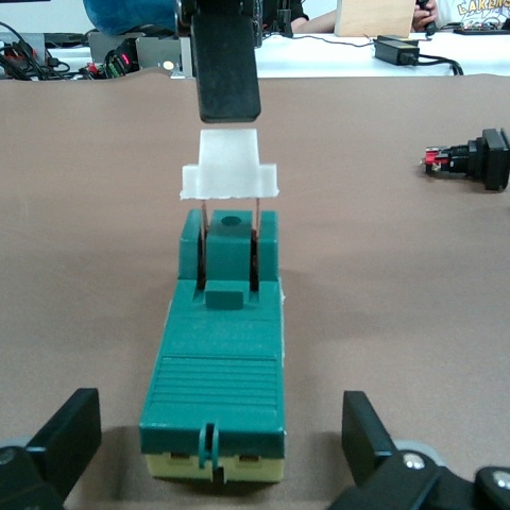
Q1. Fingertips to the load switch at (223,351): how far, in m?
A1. 0.038 metres

